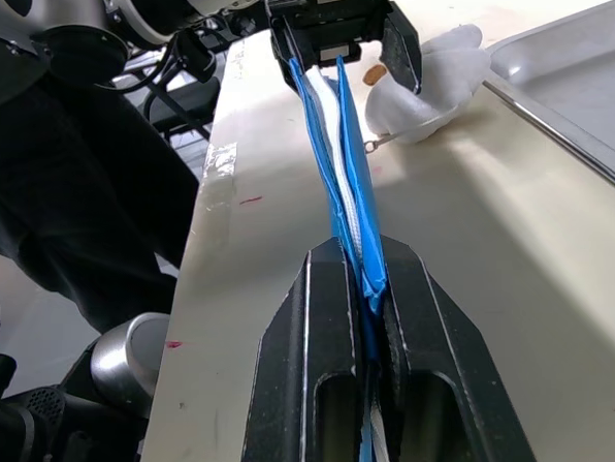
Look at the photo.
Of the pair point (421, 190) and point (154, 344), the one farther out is point (154, 344).
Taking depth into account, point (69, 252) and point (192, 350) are 66.9 cm apart.
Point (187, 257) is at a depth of 25.2 cm.
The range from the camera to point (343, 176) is 9.8 cm.
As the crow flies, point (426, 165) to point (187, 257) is 15.5 cm.
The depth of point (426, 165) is 23.8 cm.
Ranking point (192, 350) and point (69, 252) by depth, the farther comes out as point (69, 252).
